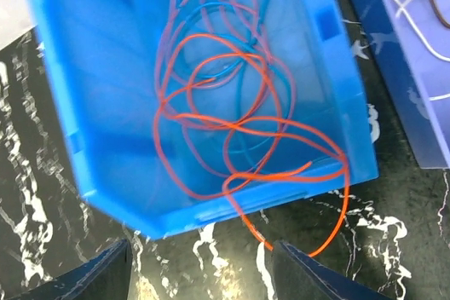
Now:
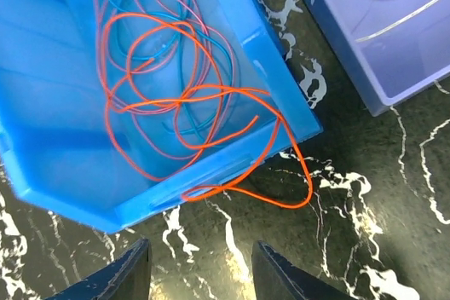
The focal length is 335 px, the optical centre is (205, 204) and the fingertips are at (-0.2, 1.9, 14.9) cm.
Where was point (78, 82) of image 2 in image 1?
[138, 87]
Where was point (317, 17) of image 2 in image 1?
[381, 66]
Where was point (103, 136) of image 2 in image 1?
[151, 142]
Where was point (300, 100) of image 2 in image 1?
[370, 150]
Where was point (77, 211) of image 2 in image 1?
[130, 216]
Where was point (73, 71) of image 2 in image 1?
[135, 76]
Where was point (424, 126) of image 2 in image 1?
out of view
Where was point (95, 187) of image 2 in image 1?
[146, 194]
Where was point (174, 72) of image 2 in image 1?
[232, 93]
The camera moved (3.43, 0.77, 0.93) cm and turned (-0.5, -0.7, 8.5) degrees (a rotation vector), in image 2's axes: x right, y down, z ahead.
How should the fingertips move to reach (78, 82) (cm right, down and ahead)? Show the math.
Same point in image 1: (138, 87)
Lens distortion: small
Without the rotation = (138, 87) rotated by (0.5, 0.7, -8.5) degrees = (125, 95)
Disparity in x = 125 - 78 = 47 px
Pixels from centre = 125 - 205 = -80 px
Depth = (focal length * move right - pixels from centre * move ahead) / disparity = (335 * 3.43 - (-80) * 0.93) / 47 = (1149.05 - (-74.4)) / 47 = 1223.45 / 47 = 26.0 cm
Right of the camera = (x - centre x) * depth / focal length = (78 - 205) * 26.0 / 335 = -9.9 cm
Down from the camera = (y - centre y) * depth / focal length = (82 - 204) * 26.0 / 335 = -9.5 cm
From the fingertips = (right, down, depth) - fingertips = (-9.9, -9.5, 26.0) - (-0.2, 1.9, 14.9) = (-9.7, -11.4, 11.1) cm
Is that point where the fingertips would close? no
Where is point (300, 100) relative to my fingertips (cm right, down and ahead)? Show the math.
Same point in image 1: (370, 150)
Lens distortion: small
Without the rotation = (370, 150) rotated by (0.5, 0.7, -8.5) degrees = (365, 122)
Disparity in x = 365 - 300 = 65 px
Pixels from centre = 365 - 205 = 160 px
Depth = (focal length * move right - pixels from centre * move ahead) / disparity = (335 * 3.43 - 160 * 0.93) / 65 = (1149.05 - 148.8) / 65 = 1000.25 / 65 = 15.4 cm
Right of the camera = (x - centre x) * depth / focal length = (300 - 205) * 15.4 / 335 = 4.4 cm
Down from the camera = (y - centre y) * depth / focal length = (100 - 204) * 15.4 / 335 = -4.8 cm
From the fingertips = (right, down, depth) - fingertips = (4.4, -4.8, 15.4) - (-0.2, 1.9, 14.9) = (4.6, -6.7, 0.5) cm
Is that point where the fingertips would close? no
